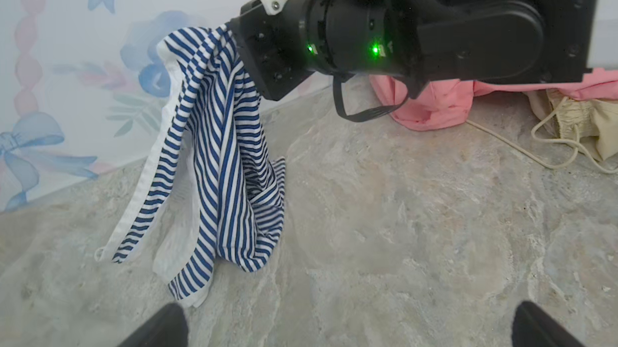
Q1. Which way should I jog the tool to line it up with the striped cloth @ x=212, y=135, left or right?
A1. That's left.

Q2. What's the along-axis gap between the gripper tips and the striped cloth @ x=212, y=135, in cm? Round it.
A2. Roughly 23 centimetres.

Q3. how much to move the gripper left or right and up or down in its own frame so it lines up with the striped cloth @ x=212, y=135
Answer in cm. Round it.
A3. Move 13 centimetres to the left and 7 centimetres down.

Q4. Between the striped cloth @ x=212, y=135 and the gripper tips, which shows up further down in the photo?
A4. The gripper tips are further down in the photo.

